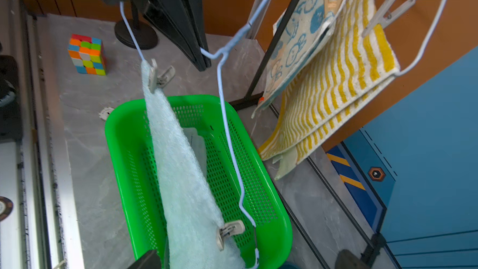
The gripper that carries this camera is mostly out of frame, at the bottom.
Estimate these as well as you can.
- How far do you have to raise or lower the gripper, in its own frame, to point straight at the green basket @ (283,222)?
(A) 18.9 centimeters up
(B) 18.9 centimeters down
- (B) 18.9 centimeters down
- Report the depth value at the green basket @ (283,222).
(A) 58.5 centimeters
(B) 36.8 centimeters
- (B) 36.8 centimeters
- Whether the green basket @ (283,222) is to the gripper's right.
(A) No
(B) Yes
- (B) Yes
